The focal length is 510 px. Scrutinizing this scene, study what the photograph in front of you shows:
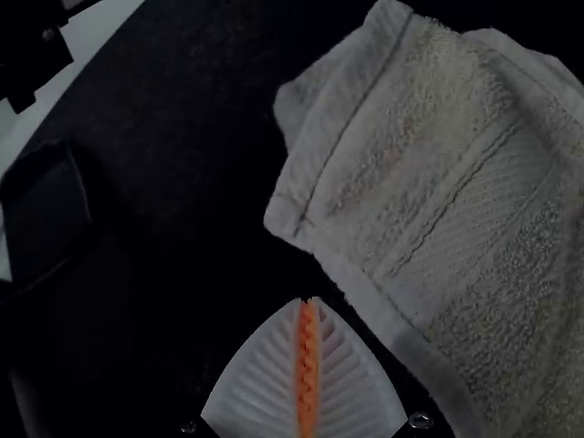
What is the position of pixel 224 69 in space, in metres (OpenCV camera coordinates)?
(-0.045, -0.095, 0.288)

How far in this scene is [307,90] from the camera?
0.191m

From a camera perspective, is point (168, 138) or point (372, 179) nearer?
point (372, 179)

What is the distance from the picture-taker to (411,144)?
0.161 metres

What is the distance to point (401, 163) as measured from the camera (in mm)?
161

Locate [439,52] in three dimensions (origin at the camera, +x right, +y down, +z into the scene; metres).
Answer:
(0.048, -0.061, 0.158)

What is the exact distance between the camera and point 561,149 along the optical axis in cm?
15.1

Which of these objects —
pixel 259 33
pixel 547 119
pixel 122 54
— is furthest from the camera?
pixel 122 54

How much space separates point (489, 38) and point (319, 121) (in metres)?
0.073

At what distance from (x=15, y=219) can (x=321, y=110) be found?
13.48 inches

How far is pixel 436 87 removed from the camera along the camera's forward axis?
0.159 metres

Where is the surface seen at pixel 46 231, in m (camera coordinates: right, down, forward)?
(-0.199, 0.002, 0.351)

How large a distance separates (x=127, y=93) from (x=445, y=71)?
254 mm

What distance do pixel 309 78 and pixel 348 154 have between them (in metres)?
0.042

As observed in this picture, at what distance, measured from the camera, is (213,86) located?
28.9cm

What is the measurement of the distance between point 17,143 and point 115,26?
15.9cm

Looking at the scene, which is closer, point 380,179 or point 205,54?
point 380,179

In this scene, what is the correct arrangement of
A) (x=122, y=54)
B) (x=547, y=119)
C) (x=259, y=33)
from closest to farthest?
(x=547, y=119) → (x=259, y=33) → (x=122, y=54)

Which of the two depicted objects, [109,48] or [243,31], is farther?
[109,48]

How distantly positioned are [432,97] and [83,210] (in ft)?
0.853

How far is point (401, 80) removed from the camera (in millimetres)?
162

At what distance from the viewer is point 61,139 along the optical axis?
344mm

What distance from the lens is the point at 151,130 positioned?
30.9 cm
